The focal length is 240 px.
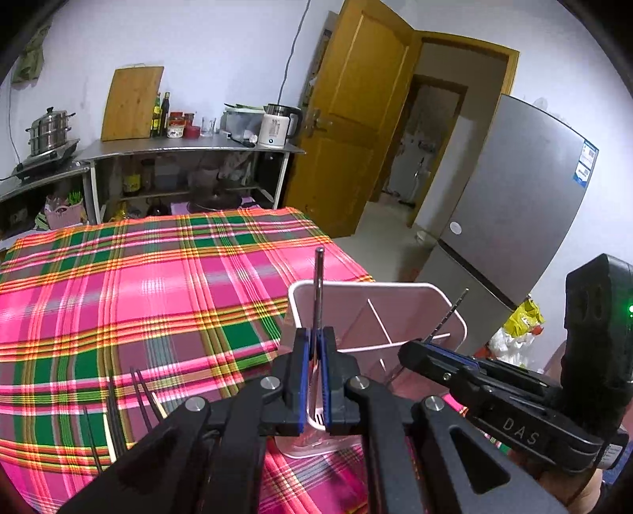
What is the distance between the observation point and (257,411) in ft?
0.212

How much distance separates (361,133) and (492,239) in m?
1.150

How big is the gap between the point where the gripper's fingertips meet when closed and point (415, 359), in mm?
71

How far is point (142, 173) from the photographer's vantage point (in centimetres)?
103.9

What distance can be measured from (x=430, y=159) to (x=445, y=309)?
405.2 centimetres

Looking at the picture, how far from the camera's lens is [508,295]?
2.467 ft

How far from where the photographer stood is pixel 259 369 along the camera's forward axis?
25.0cm

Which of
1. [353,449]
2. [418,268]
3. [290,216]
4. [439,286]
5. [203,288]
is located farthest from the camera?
[418,268]

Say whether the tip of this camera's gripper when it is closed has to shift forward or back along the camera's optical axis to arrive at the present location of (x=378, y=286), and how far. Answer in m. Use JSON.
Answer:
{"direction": "forward", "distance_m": 0.063}

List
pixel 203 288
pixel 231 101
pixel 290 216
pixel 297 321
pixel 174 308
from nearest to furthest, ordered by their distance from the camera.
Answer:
1. pixel 297 321
2. pixel 174 308
3. pixel 203 288
4. pixel 290 216
5. pixel 231 101

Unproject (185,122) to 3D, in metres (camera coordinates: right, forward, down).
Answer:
(-0.720, 1.056, -0.848)

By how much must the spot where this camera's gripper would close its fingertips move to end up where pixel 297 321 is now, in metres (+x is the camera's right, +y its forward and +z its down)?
(-0.009, 0.015, -0.005)

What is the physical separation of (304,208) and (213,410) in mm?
1638

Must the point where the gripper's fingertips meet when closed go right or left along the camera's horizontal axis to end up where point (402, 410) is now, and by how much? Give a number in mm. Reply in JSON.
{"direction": "right", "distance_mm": 30}

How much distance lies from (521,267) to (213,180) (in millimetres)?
1634

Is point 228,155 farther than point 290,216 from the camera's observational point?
Yes

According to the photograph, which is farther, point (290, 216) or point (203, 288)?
point (290, 216)

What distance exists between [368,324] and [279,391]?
0.133m

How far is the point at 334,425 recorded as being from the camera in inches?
2.58

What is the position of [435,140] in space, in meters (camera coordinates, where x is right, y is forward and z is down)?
(1.860, 2.946, -1.984)

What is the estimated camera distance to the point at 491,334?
826 millimetres

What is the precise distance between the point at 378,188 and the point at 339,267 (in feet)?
9.933

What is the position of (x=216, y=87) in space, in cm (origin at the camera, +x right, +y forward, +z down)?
(-57.0, 105.4, -109.9)

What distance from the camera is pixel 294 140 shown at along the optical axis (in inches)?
50.63

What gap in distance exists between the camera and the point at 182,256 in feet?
1.166

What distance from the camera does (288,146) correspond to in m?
1.208
